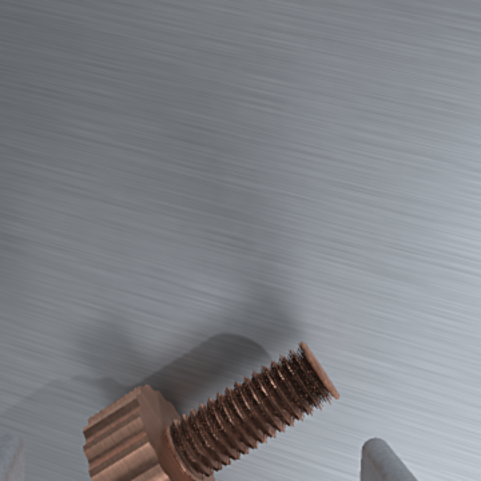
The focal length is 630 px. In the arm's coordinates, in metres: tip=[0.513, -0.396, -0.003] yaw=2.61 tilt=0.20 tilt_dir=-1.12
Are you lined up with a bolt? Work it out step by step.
Bolt: at (209, 432)
Spot straight below the gripper: (203, 435)
Offset right in the image ≈ 0.002 m
Offset up in the image ≈ 0.001 m
Image right, in the arm's axes = (cos(yaw), sin(yaw)) = (cos(2.61), sin(2.61)) = (-0.862, 0.507)
Image up, in the arm's axes = (-sin(yaw), cos(yaw)) = (-0.507, -0.862)
Move = offset right × image right + offset up × image up = 0.002 × (-0.862, 0.507) + 0.001 × (-0.507, -0.862) = (-0.002, 0.000) m
Goal = tip + move = (0.513, -0.396) + (-0.002, 0.000) = (0.511, -0.396) m
Distance to move = √((-0.002)² + 0.000²) = 0.002 m
Lined up (within 0.02 m)? 0.002 < 0.02, so yes
